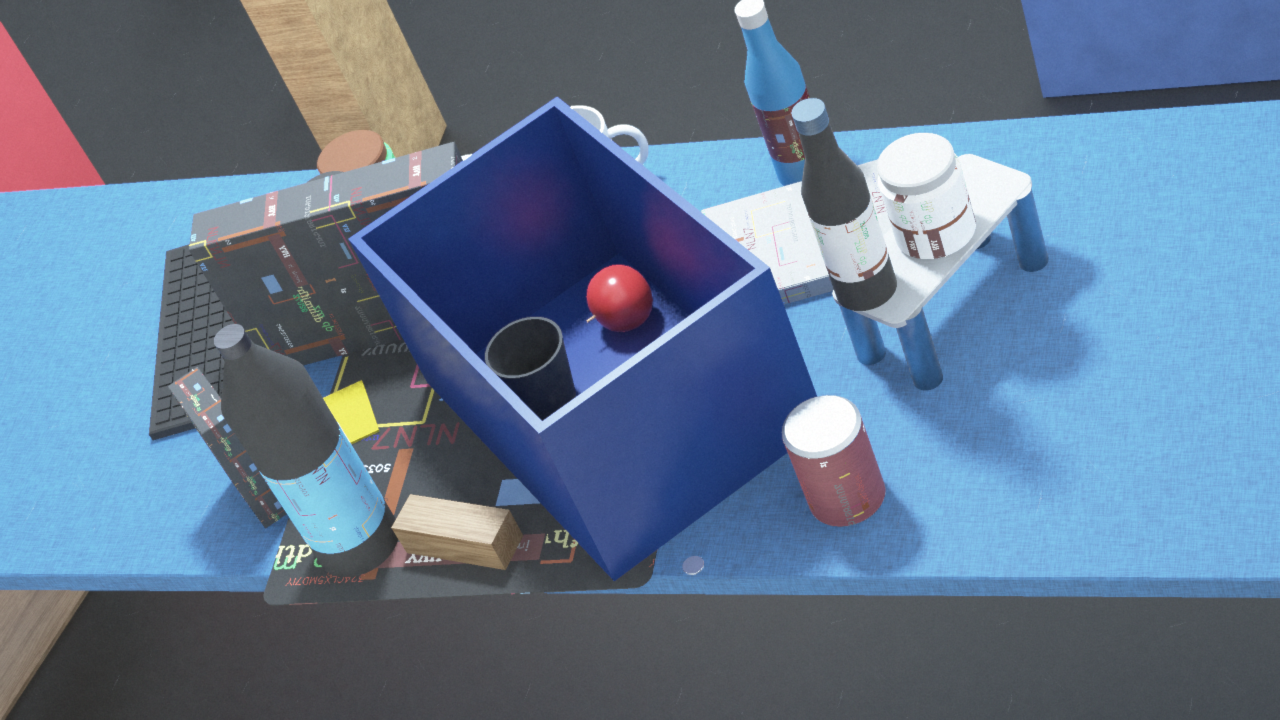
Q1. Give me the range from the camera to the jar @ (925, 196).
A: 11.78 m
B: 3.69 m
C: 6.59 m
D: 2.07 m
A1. D

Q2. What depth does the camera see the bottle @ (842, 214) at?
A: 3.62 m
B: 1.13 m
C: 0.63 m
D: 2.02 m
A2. D

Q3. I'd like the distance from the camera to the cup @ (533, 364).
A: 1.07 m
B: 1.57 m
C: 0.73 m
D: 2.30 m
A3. D

